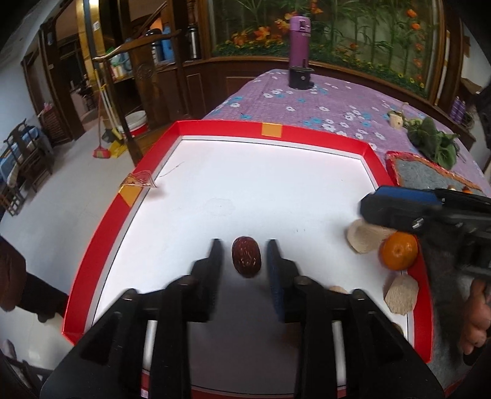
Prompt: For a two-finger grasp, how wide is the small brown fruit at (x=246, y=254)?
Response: 0.019 m

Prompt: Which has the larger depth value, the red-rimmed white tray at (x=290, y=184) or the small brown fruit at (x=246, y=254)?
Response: the red-rimmed white tray

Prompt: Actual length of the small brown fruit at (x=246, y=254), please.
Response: 0.028 m

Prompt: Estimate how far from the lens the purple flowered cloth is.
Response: 0.356 m

